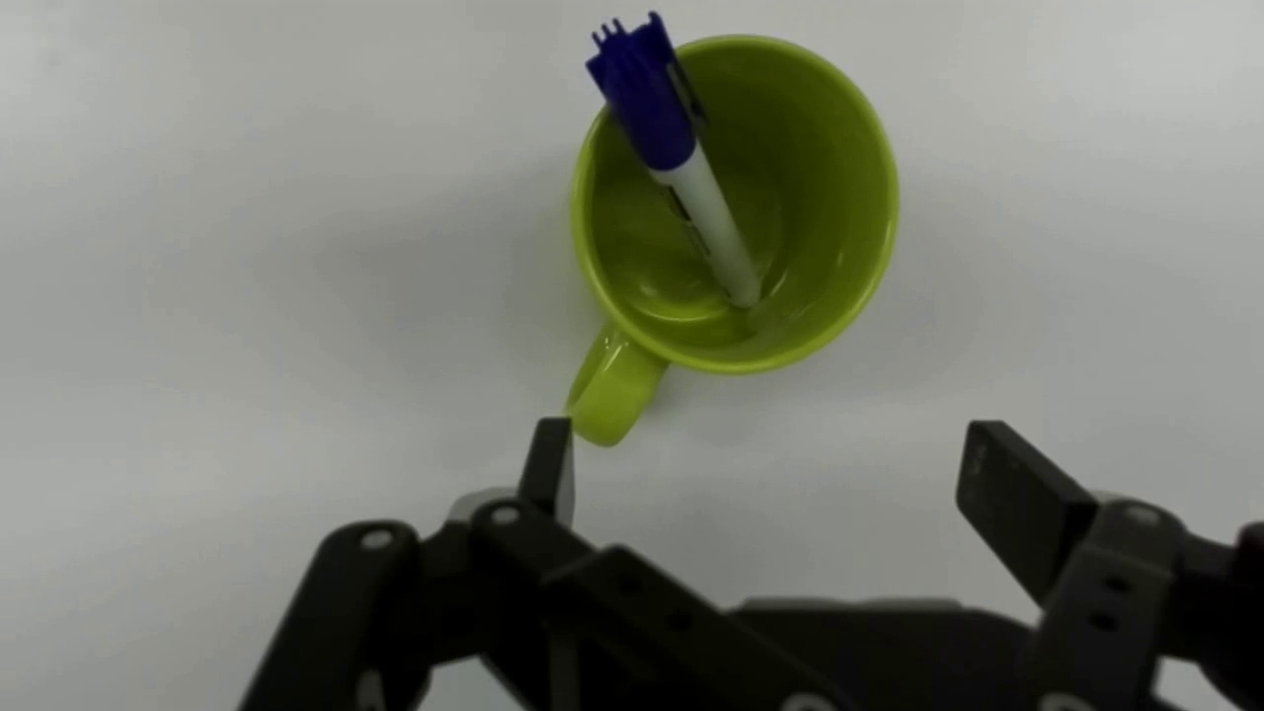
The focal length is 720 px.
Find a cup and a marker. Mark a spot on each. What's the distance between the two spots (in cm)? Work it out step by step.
Cup: pixel (792, 139), depth ≈ 23.2 cm
Marker: pixel (634, 67), depth ≈ 16.2 cm
Difference in the image plane ≈ 5.1 cm
Depth difference = 23.2 − 16.2 = 7.0 cm
Total distance = √(difference in the image plane² + depth difference²) = √(5.1² + 7.0²) = 8.7 cm
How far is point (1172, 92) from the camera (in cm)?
28.7
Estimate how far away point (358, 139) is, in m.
0.26
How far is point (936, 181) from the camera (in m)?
0.28
